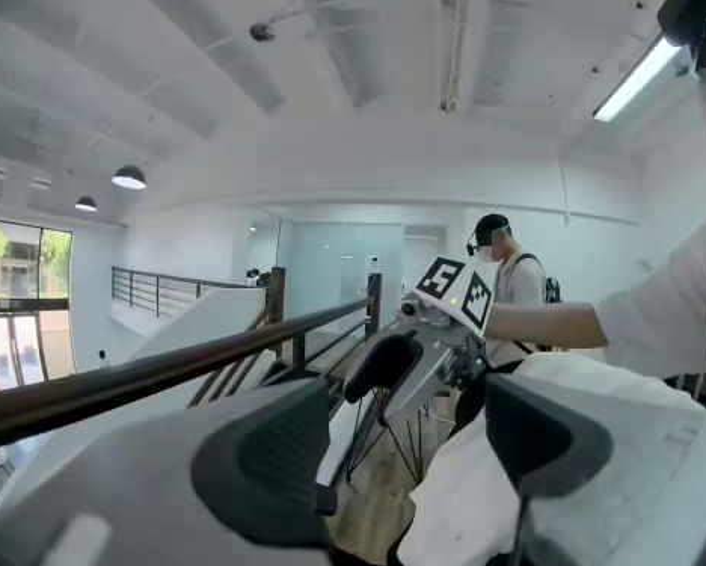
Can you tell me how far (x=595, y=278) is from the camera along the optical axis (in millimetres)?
1852

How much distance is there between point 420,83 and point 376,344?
3120 mm

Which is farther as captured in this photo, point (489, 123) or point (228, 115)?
point (228, 115)

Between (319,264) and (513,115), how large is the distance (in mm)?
4353

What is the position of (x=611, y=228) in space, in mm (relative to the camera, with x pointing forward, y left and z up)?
(1695, -3247, 650)

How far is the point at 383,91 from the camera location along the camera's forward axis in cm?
234.1

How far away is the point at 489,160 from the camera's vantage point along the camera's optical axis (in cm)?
217.1

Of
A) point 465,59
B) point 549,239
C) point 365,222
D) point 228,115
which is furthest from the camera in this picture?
point 365,222

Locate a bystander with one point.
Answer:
[515, 278]

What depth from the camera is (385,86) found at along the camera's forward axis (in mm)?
2260

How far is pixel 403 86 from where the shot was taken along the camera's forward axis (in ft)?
7.16

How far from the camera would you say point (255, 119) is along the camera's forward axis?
3199mm

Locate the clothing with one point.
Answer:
(465, 512)

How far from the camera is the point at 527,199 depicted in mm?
2028

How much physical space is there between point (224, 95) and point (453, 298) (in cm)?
411.8

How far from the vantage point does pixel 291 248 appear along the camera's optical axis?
16.895 ft

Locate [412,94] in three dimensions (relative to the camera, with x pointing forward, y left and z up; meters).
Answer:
(2.265, -0.648, 2.393)

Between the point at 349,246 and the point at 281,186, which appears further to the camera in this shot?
the point at 349,246

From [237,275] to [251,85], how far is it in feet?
9.54
